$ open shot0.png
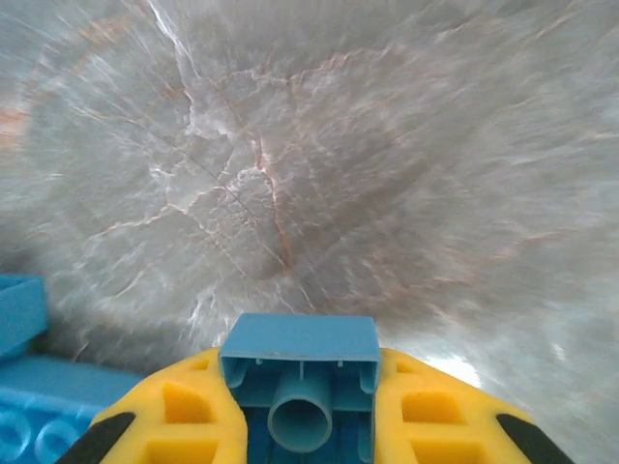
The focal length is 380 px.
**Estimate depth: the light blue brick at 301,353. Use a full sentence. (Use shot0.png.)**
The light blue brick at 301,353 lies at roughly 72 mm from the camera.

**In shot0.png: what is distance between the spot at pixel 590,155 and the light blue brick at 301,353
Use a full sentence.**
The light blue brick at 301,353 lies at a distance from the spot at pixel 590,155 of about 95 mm.

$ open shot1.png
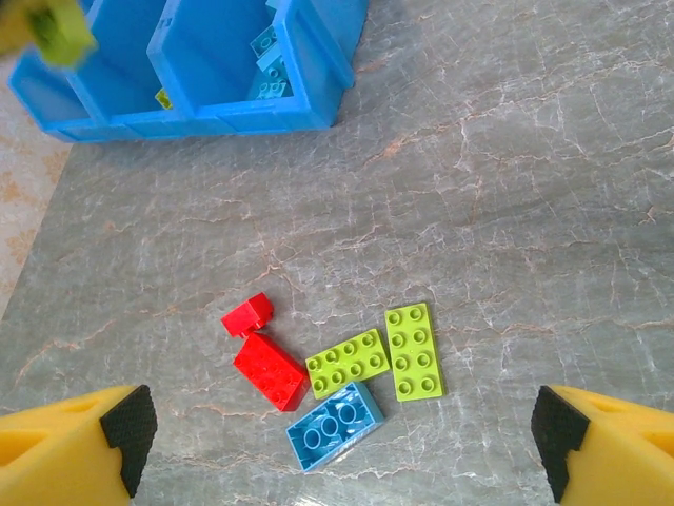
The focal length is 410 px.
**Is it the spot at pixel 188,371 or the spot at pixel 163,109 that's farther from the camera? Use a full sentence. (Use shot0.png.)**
Seen from the camera, of the spot at pixel 188,371 and the spot at pixel 163,109 the further one is the spot at pixel 163,109.

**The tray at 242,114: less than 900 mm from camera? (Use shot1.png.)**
Yes

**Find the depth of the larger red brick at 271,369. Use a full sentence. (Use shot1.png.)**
The larger red brick at 271,369 is at a depth of 322 mm.

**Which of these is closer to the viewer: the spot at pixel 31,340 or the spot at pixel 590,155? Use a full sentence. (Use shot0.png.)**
Of the spot at pixel 31,340 and the spot at pixel 590,155, the lower depth value goes to the spot at pixel 590,155.

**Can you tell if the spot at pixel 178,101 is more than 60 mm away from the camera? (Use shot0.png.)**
Yes

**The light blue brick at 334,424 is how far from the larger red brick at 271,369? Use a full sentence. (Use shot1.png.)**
The distance from the larger red brick at 271,369 to the light blue brick at 334,424 is 66 mm.

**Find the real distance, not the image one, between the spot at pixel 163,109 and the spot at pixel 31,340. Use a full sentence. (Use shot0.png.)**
The distance separating the spot at pixel 163,109 and the spot at pixel 31,340 is roughly 95 mm.

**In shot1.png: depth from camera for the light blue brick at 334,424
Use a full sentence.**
The light blue brick at 334,424 has a depth from the camera of 291 mm.

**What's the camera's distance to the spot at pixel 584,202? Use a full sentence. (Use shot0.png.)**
Relative to the camera, the spot at pixel 584,202 sits at a depth of 105 mm.

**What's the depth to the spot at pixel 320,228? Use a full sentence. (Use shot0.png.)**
The camera sees the spot at pixel 320,228 at a depth of 115 mm.

